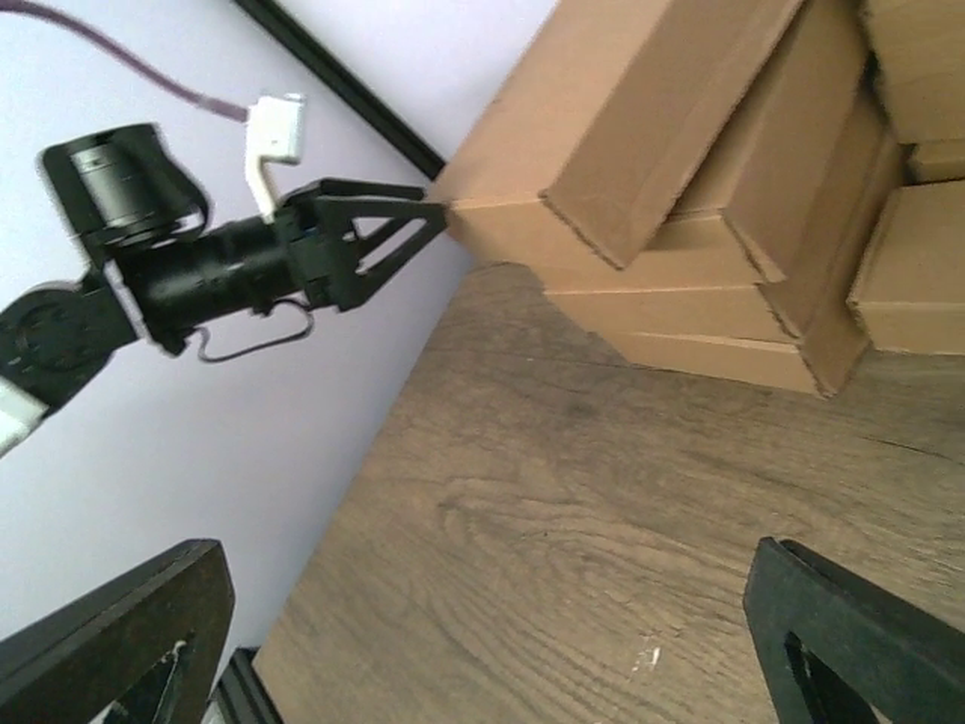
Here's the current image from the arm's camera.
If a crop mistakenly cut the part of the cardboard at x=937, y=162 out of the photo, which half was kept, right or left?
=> left
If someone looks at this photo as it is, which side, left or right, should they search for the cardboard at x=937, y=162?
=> right
